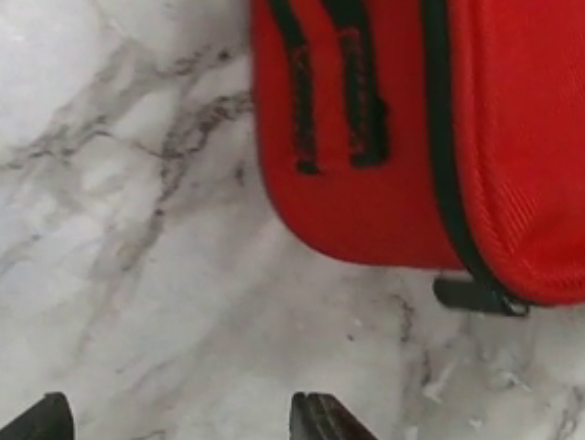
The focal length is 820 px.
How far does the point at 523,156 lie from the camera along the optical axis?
189mm

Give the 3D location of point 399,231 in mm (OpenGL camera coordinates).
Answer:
(27, -3, -214)

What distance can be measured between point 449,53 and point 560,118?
1.34 inches

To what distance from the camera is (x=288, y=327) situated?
0.881ft

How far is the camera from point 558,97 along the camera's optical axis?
0.641 feet

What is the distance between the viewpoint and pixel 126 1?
24.1cm

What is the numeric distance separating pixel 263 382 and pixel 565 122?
123mm

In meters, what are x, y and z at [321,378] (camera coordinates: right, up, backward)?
(0.010, -0.053, -0.275)

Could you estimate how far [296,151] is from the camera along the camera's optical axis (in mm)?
241

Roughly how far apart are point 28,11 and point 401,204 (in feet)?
0.373

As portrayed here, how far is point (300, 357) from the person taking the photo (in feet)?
0.888

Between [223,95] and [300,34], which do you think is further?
[223,95]

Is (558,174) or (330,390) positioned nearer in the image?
(558,174)

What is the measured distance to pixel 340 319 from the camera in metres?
0.280

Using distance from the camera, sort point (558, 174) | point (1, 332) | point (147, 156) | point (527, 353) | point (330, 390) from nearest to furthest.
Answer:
point (558, 174) < point (1, 332) < point (147, 156) < point (330, 390) < point (527, 353)

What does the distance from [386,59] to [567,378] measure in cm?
19.7

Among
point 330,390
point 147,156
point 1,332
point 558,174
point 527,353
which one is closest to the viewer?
point 558,174

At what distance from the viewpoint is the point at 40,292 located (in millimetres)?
225

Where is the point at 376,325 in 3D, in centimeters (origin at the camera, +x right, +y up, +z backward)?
(2.9, -3.7, -28.8)

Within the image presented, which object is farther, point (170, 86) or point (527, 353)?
point (527, 353)

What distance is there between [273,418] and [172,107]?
104 mm

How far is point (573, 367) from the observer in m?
0.343

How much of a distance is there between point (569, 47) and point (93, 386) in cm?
15.2
